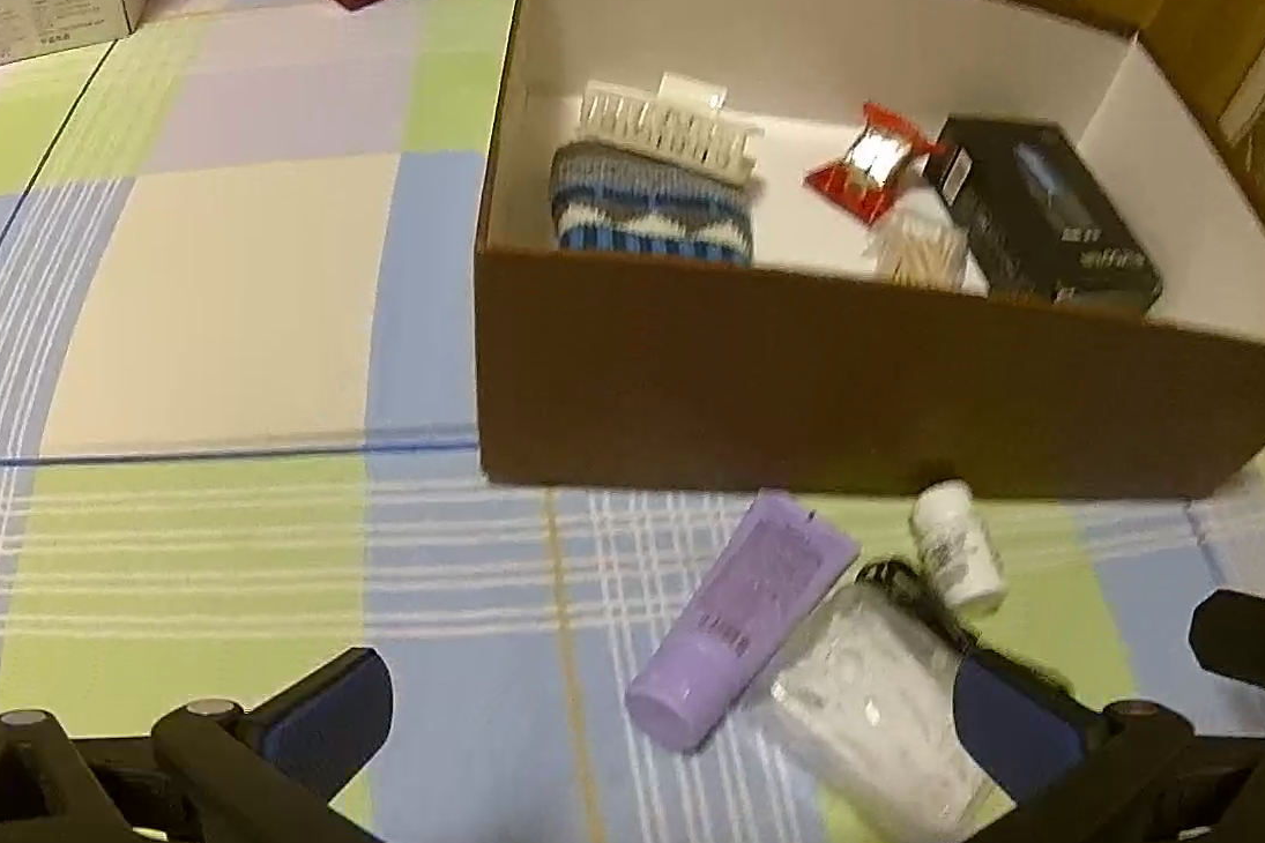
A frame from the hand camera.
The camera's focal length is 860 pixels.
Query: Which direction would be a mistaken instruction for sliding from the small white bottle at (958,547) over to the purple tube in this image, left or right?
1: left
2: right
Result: 2: right
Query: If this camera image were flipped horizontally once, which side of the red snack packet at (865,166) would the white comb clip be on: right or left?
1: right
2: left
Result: 1: right
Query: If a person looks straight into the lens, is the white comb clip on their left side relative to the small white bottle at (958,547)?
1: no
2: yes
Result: 1: no
